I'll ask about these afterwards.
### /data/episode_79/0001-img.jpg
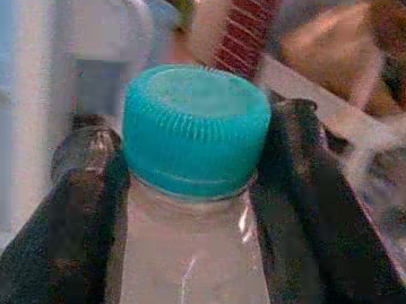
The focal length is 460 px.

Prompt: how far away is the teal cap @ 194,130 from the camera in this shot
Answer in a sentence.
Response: Measured from the camera, the teal cap @ 194,130 is 8.0 centimeters away.

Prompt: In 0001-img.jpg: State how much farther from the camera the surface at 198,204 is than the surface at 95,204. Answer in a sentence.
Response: The surface at 198,204 is more remote from the camera than the surface at 95,204 by 2.3 centimeters.

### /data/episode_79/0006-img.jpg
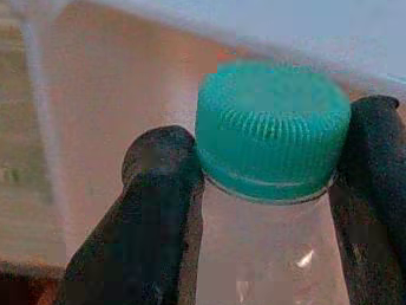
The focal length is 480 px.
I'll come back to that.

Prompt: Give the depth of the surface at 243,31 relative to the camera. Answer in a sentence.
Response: The distance from the camera to the surface at 243,31 is 14.4 centimeters.

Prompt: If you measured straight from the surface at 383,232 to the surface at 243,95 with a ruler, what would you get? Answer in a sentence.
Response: The surface at 383,232 and the surface at 243,95 are 3.8 centimeters apart.

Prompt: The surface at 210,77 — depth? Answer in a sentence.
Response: In camera coordinates, the surface at 210,77 has a depth of 9.9 centimeters.

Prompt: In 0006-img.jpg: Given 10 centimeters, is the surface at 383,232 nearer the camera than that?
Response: Yes.

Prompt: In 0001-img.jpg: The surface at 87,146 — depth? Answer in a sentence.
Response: The distance from the camera to the surface at 87,146 is 8.5 centimeters.

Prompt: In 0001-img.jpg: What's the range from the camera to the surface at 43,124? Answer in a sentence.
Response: The distance between the camera and the surface at 43,124 comes out to 47.6 centimeters.

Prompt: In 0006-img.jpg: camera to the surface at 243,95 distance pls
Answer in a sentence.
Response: The estimated depth of the surface at 243,95 from the camera is 9.2 centimeters.

